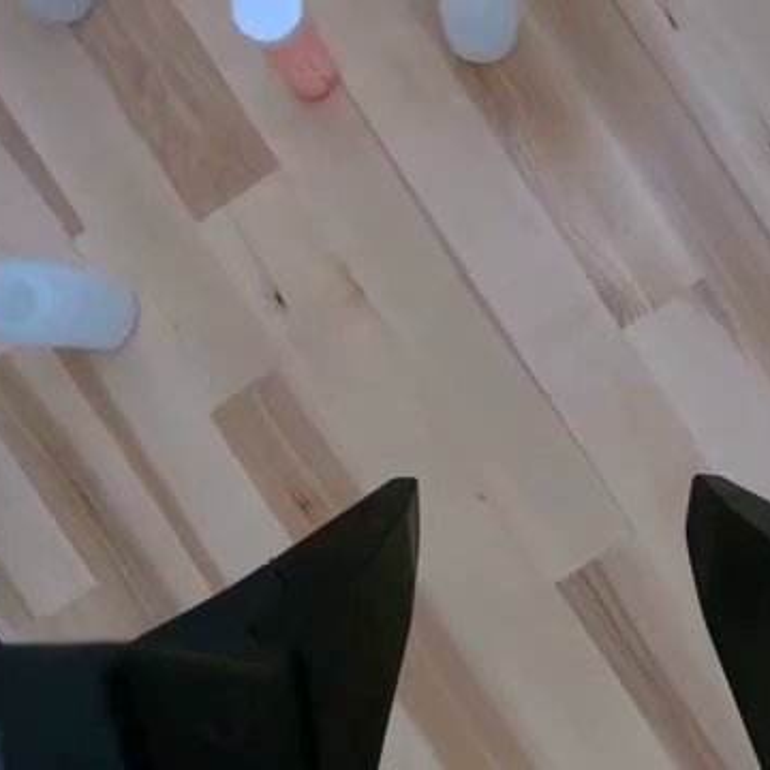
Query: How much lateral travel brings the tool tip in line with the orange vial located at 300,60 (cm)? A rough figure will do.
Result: left 9
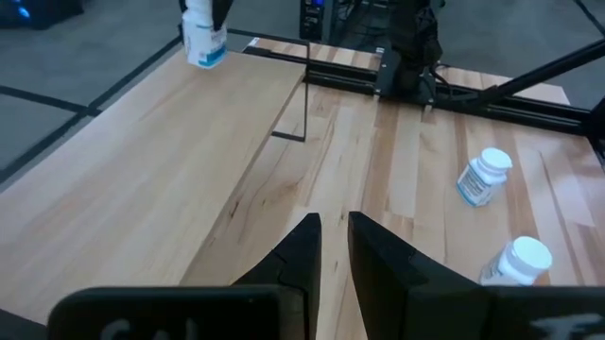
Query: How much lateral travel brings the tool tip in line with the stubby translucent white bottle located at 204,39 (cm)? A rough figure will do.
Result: left 13
